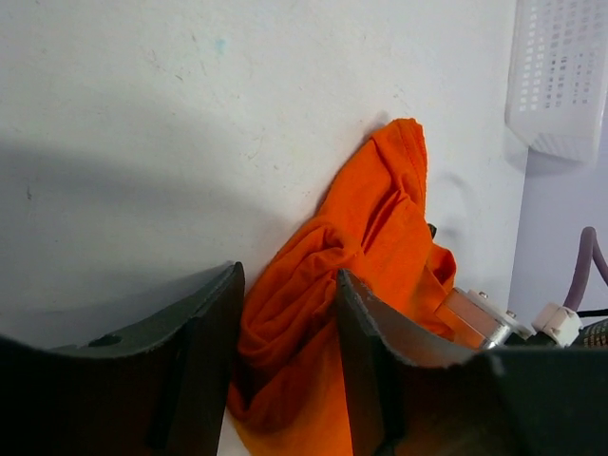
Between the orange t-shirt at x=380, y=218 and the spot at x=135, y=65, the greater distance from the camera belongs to the orange t-shirt at x=380, y=218.
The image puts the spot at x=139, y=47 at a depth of 0.112 meters.
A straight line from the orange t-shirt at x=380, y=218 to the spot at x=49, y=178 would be 0.155 meters long.
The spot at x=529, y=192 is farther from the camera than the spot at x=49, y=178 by 0.658 meters.
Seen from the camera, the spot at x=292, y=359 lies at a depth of 0.142 meters.
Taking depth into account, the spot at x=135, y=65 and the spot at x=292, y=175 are 0.081 meters apart.
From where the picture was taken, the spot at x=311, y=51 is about 0.175 meters away.
